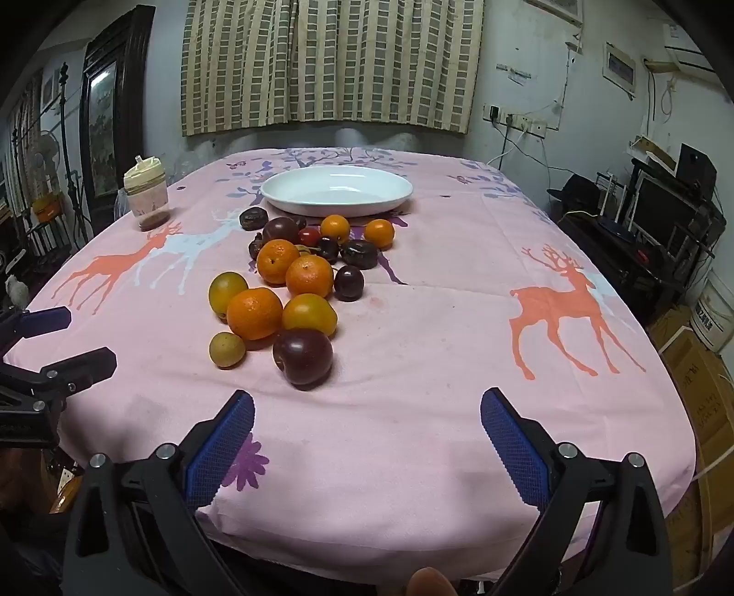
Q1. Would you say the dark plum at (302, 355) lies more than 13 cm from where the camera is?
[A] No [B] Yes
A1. B

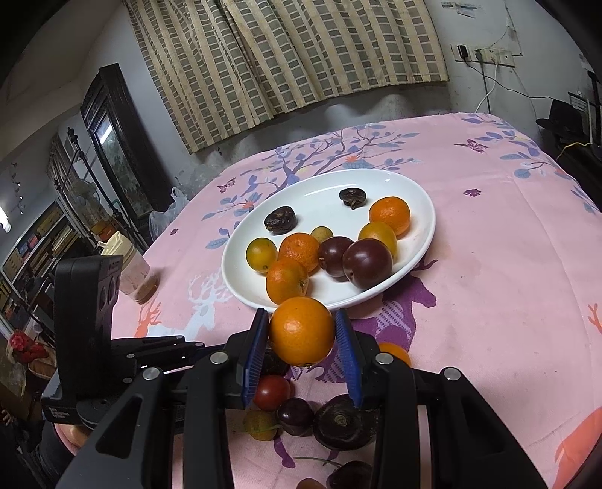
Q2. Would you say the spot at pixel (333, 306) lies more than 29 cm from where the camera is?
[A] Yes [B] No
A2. B

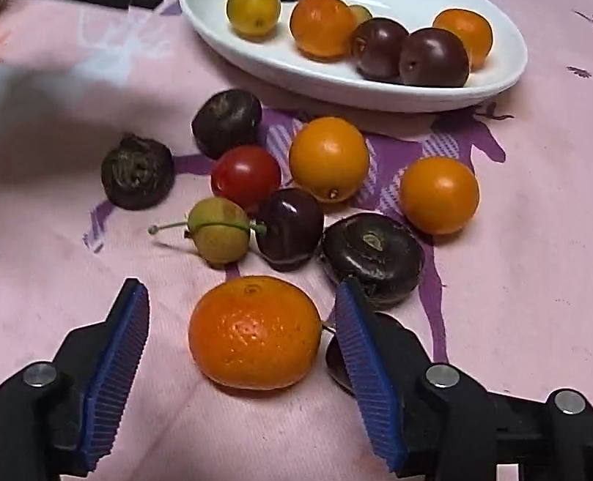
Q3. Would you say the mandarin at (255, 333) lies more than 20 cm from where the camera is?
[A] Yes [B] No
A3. B

